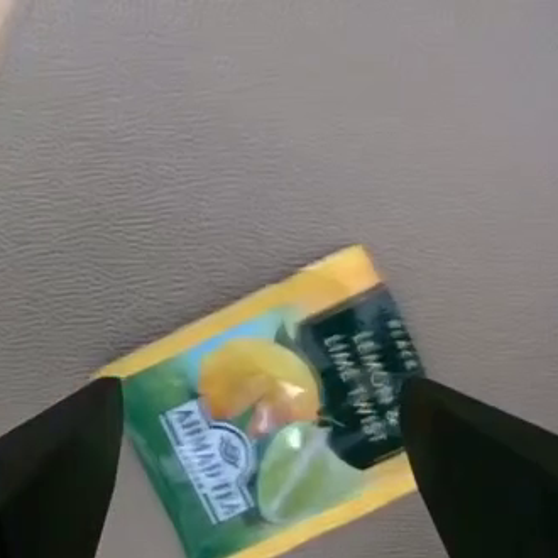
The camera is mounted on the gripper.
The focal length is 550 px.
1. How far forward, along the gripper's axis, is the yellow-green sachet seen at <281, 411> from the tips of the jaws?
Still 2.4 cm.
